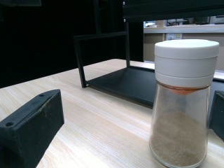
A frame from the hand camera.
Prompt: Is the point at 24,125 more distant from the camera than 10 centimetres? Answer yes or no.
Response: no

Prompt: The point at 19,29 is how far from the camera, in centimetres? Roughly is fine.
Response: ~116 centimetres

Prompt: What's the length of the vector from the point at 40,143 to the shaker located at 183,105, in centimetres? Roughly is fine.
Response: ~13 centimetres

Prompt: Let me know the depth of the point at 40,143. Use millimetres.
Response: ~72 millimetres

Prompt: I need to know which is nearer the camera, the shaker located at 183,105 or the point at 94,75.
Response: the shaker located at 183,105

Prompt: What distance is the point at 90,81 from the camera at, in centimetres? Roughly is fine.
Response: ~43 centimetres

